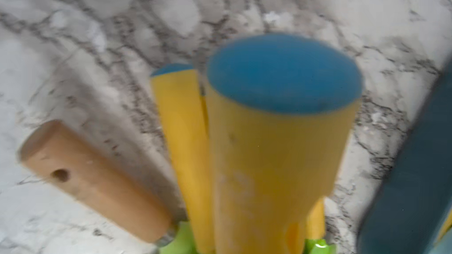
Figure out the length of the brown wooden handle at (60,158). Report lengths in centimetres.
8.1 centimetres
